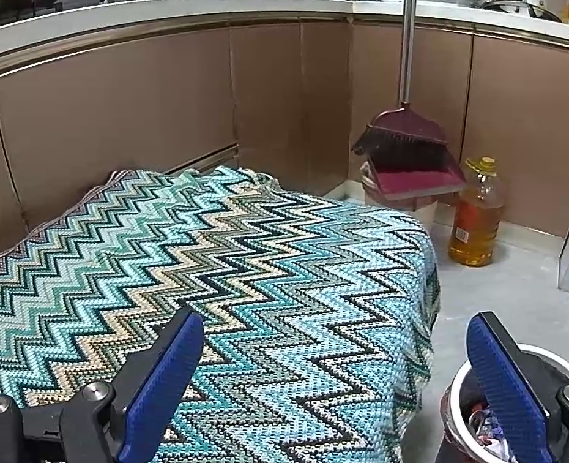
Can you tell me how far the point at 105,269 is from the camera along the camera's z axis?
449mm

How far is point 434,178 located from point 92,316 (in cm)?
96.0

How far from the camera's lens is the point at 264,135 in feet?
3.451

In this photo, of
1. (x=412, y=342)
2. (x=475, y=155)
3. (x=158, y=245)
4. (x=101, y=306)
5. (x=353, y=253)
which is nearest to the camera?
(x=412, y=342)

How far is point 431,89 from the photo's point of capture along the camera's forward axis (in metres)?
1.146

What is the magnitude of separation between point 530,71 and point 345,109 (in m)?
0.693

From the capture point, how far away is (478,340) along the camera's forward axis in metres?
0.102

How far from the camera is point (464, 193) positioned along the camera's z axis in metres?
1.064

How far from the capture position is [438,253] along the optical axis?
3.977ft

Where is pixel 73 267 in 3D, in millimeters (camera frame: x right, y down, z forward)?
(-291, 51, 458)

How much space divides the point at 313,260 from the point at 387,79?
103.8 cm

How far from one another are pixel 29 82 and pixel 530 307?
1.341 meters

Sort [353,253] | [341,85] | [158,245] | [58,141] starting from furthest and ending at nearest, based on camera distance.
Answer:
[341,85] → [58,141] → [158,245] → [353,253]

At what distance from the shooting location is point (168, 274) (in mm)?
435

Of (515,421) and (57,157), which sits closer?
(515,421)

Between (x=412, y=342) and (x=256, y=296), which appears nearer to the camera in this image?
(x=412, y=342)

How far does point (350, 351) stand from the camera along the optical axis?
1.058 ft

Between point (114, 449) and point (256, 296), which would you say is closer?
point (114, 449)

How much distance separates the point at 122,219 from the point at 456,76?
1077mm

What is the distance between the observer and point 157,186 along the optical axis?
0.652 metres

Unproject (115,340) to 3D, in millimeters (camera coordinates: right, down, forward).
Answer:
(-175, 110, 347)

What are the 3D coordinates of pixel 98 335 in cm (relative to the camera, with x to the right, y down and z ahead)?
(-19.7, 10.8, 35.2)

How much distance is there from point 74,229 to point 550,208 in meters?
1.349
